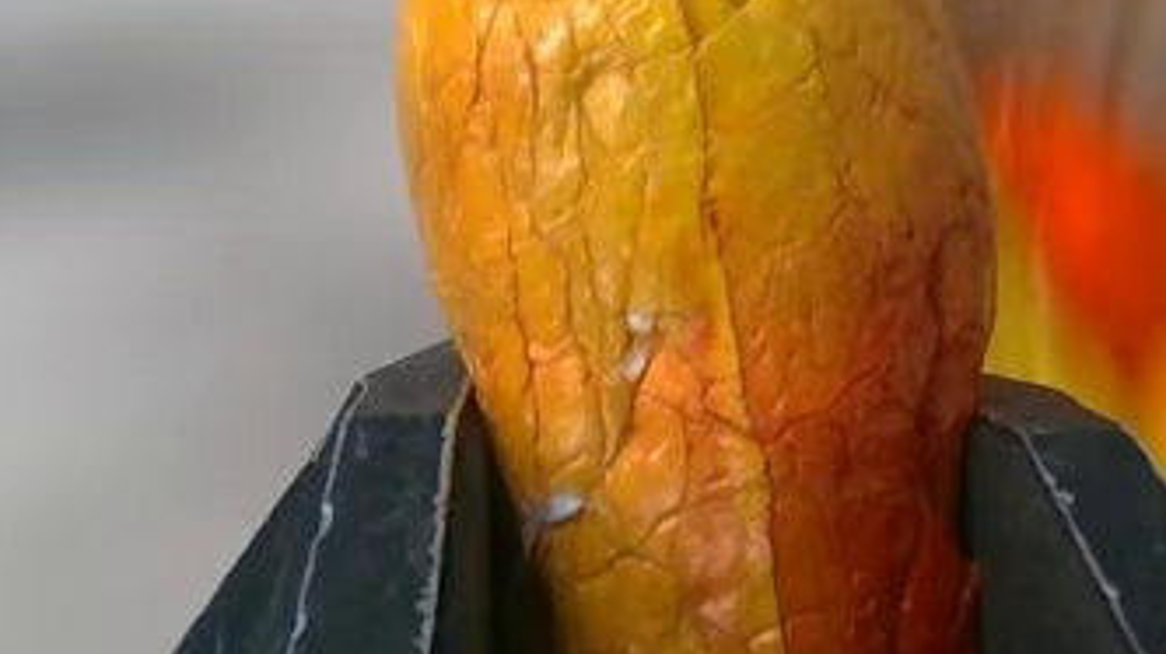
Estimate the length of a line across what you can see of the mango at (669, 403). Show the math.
Actual size ≈ 2.9 cm
Edges: (487, 428), (980, 361)
Size in the image = √((980 - 487)² + (428 - 361)²) = 498 px
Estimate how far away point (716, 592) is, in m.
0.072
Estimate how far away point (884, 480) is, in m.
0.075
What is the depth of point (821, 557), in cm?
7.3
